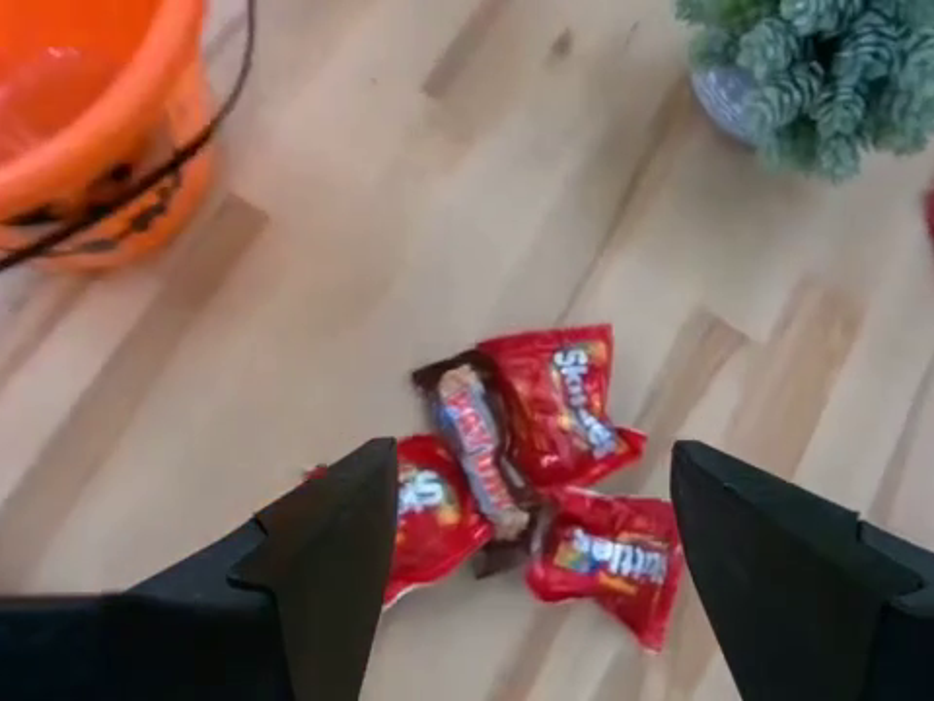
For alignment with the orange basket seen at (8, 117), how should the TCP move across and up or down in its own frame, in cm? It's 21.2cm left and 6.0cm up.
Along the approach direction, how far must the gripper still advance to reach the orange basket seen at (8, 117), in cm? 18.7cm more.
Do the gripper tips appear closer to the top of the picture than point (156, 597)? Yes.
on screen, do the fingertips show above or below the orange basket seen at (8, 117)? The fingertips appear below the orange basket seen at (8, 117) in the shot.
